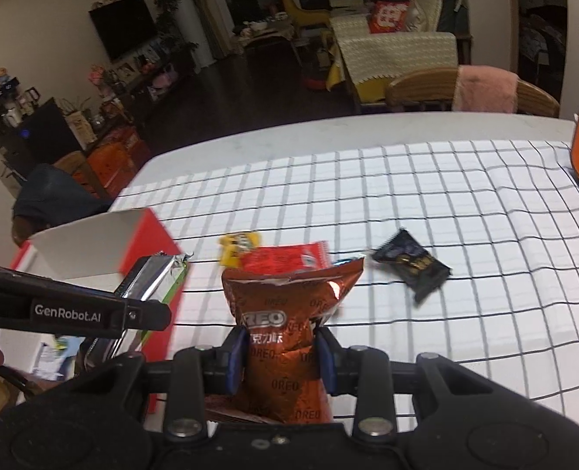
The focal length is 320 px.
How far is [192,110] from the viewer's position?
9.300 feet

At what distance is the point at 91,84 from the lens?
8.024ft

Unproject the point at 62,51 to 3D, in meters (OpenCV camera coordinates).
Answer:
(-1.989, -1.694, 2.019)

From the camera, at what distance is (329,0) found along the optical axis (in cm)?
360.6

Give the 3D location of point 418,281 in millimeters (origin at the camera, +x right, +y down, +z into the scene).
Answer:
(126, 44, 299)

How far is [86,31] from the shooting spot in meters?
2.261

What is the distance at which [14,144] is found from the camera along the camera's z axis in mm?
1507

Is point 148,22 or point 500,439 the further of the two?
point 148,22

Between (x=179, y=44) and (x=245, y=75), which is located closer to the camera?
(x=245, y=75)

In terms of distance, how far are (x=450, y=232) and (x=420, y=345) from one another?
0.488 feet

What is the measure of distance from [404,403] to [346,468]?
0.759 ft

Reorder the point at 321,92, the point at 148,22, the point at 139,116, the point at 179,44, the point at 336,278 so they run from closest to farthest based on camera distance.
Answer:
the point at 336,278 < the point at 321,92 < the point at 139,116 < the point at 148,22 < the point at 179,44

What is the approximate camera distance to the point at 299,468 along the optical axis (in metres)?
0.044

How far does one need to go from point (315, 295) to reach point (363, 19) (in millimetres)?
2632

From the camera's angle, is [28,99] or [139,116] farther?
[139,116]

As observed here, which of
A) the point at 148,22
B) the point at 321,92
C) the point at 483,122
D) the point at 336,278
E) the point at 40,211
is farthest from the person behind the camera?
the point at 148,22

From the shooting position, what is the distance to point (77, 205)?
0.833 m

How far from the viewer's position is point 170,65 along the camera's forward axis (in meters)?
3.343

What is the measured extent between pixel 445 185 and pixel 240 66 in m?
3.802

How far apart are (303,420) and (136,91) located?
3398 mm

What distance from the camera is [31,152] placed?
5.102 ft

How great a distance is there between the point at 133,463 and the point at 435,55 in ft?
6.584

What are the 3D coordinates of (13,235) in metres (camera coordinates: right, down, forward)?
(-0.751, -0.016, 0.653)
